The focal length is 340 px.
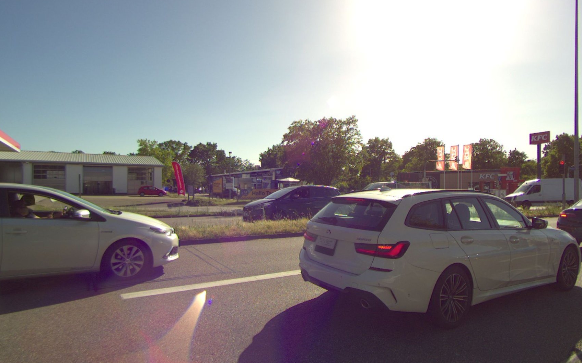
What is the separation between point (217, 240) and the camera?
8674 millimetres

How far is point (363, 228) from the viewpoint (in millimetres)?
3480

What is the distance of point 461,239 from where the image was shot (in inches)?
150

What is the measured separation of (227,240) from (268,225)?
1.64 meters

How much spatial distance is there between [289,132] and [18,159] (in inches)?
1547

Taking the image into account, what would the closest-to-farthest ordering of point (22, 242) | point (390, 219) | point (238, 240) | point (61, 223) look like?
point (390, 219) < point (22, 242) < point (61, 223) < point (238, 240)

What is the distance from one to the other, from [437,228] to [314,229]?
1348 millimetres

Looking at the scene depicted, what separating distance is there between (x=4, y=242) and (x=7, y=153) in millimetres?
55166

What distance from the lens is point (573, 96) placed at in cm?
2230

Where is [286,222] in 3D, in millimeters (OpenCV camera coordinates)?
(-145, 1229, 10484)

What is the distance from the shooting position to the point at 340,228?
366 centimetres

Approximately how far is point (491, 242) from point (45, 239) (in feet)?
18.9

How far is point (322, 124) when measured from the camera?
106 feet

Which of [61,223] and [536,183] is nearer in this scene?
[61,223]

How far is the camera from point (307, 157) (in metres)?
29.9

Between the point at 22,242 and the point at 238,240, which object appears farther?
the point at 238,240

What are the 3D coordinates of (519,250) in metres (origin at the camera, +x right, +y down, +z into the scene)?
(2.93, 0.85, 4.41)

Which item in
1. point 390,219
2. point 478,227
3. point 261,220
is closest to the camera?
point 390,219

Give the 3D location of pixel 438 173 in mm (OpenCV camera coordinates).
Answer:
(33018, -1737, 76563)

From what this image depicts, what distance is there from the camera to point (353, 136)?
110ft

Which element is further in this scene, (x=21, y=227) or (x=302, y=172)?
(x=302, y=172)

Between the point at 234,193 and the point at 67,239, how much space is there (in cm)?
3291

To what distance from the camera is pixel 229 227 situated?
374 inches
